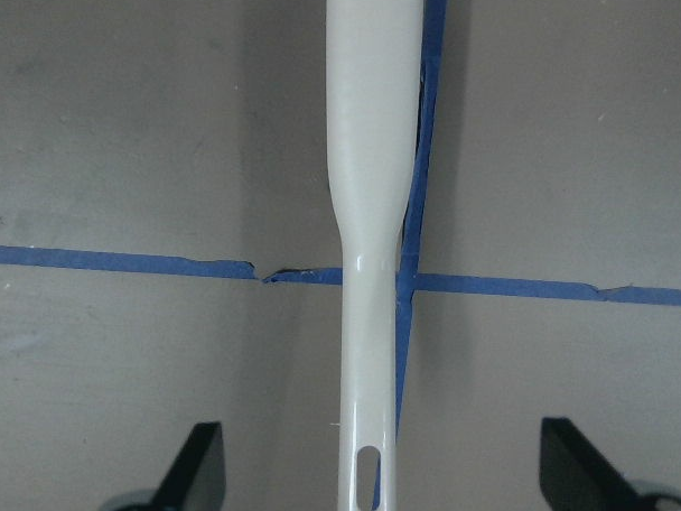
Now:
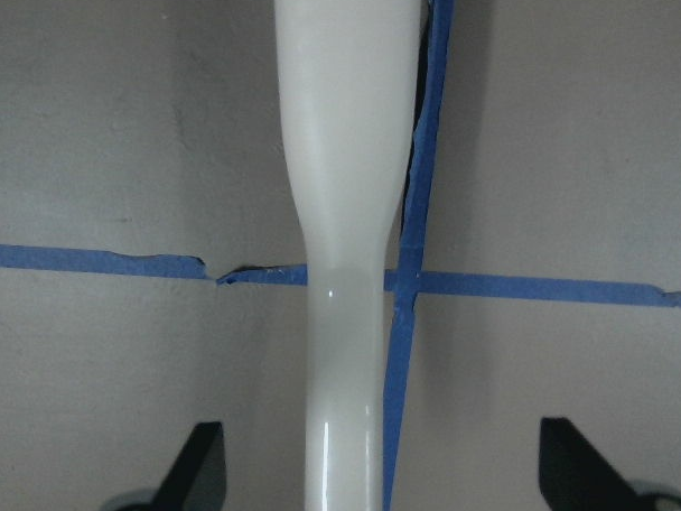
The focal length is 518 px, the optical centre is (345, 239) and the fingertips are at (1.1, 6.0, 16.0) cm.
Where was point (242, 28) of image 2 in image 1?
[292, 95]
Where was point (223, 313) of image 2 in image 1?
[266, 306]
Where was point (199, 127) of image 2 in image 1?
[257, 165]
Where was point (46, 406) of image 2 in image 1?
[119, 384]
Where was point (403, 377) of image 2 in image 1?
[404, 359]
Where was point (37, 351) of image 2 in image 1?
[117, 338]
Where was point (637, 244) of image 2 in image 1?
[575, 253]
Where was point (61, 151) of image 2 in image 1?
[151, 182]
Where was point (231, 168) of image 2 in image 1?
[278, 195]
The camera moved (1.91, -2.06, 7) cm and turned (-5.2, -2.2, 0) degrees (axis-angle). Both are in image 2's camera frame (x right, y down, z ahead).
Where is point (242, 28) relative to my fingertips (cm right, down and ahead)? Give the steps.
Same point in image 1: (292, 95)
Lens distortion: small
Corrected for the turn = (292, 95) rotated by (5.2, 2.2, 0) degrees = (311, 43)
Shift in x = 311 − 242 = 69 px
Pixels from centre = 311 − 345 = -34 px
Depth = (focal length × move right − pixels from centre × move ahead) ÷ shift = (518 × 1.91 − (-34) × 7) ÷ 69 = (989.38 − (-238)) ÷ 69 = 1227.38 ÷ 69 = 17.8 cm
Right of the camera = (x − centre x) × depth ÷ focal length = (242 − 345) × 17.8 ÷ 518 = -3.5 cm
Down from the camera = (y − centre y) × depth ÷ focal length = (28 − 239) × 17.8 ÷ 518 = -7.3 cm
Offset = (right, down, depth) − fingertips = (-3.5, -7.3, 17.8) − (1.1, 6.0, 16.0) = (-4.6, -13.3, 1.8) cm
If I closed now, would that point be between the fingertips? no
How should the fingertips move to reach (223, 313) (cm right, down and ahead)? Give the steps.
Same point in image 1: (266, 306)
Lens distortion: small
Corrected for the turn = (266, 306) rotated by (5.2, 2.2, 0) degrees = (287, 258)
Shift in x = 287 − 223 = 64 px
Pixels from centre = 287 − 345 = -58 px
Depth = (focal length × move right − pixels from centre × move ahead) ÷ shift = (518 × 1.91 − (-58) × 7) ÷ 64 = (989.38 − (-406)) ÷ 64 = 1395.38 ÷ 64 = 21.8 cm
Right of the camera = (x − centre x) × depth ÷ focal length = (223 − 345) × 21.8 ÷ 518 = -5.1 cm
Down from the camera = (y − centre y) × depth ÷ focal length = (313 − 239) × 21.8 ÷ 518 = 3.1 cm
Offset = (right, down, depth) − fingertips = (-5.1, 3.1, 21.8) − (1.1, 6.0, 16.0) = (-6.2, -2.9, 5.8) cm
If I closed now, would that point be between the fingertips? no
